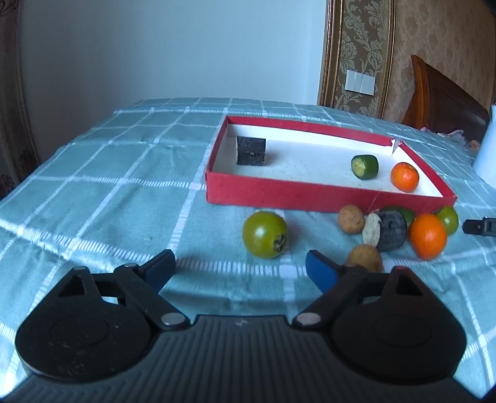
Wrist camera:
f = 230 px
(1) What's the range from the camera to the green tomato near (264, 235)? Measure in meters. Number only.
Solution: 0.156
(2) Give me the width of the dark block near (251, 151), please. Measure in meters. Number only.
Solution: 0.033
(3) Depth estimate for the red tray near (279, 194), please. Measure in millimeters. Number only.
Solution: 206
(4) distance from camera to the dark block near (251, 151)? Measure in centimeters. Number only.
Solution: 26.4
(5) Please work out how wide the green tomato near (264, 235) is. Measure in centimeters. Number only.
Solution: 3.2
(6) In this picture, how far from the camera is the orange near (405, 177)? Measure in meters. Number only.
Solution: 0.252
